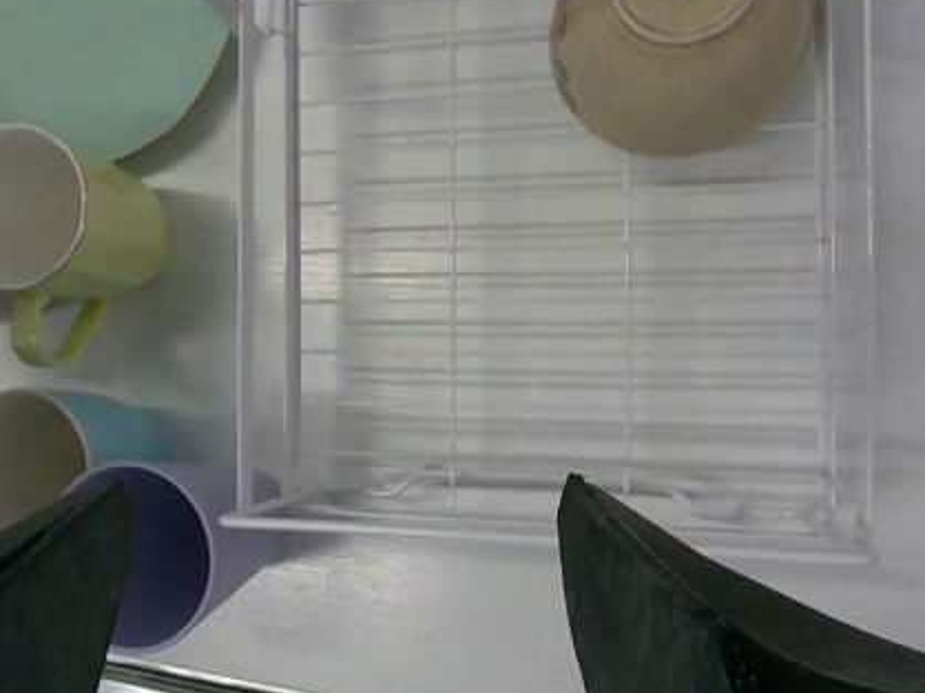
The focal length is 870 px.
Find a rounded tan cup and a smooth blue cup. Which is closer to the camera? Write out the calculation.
Rounded tan cup: pixel (680, 25), depth ≈ 34.9 cm
Smooth blue cup: pixel (27, 439), depth ≈ 47.4 cm
Depths: 34.9 < 47.4
Closer: rounded tan cup
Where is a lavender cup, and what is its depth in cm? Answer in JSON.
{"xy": [189, 567], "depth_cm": 46.2}
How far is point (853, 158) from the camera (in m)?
0.431
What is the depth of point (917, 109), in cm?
42.3
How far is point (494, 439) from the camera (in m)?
0.476
